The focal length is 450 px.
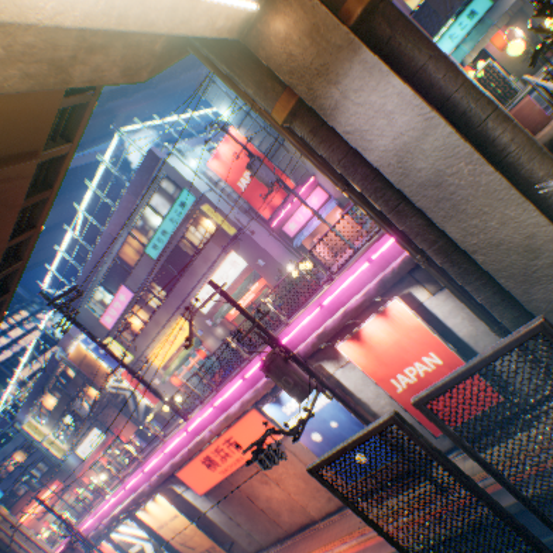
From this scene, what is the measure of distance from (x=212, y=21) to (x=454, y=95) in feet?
15.4

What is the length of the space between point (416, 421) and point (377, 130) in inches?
372

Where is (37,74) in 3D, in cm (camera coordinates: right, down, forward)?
(-331, -280, 644)

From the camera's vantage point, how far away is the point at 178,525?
21.6 m

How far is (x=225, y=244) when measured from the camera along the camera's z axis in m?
27.9

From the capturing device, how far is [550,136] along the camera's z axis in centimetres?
1026

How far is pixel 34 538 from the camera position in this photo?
86.6ft

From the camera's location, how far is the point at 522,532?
11.9 ft

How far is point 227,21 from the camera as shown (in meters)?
8.40

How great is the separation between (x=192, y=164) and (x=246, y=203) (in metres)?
4.01

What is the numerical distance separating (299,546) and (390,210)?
51.7 ft

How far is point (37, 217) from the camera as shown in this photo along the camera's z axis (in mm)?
14842

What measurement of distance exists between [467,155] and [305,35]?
12.8ft

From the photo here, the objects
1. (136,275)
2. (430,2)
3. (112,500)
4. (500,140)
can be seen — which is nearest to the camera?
(500,140)

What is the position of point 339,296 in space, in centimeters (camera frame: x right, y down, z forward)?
(205, 69, 1449)

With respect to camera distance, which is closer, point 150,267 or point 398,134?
point 398,134

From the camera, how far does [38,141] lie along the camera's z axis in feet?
29.7

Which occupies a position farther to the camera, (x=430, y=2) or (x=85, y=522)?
(x=85, y=522)

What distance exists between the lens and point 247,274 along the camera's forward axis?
28.5 metres

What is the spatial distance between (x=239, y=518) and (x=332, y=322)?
1228 cm

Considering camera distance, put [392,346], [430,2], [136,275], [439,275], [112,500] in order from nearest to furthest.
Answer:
[439,275]
[392,346]
[430,2]
[112,500]
[136,275]

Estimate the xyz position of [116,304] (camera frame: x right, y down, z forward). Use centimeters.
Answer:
(-1162, 207, 3313)

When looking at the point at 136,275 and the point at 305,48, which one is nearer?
the point at 305,48
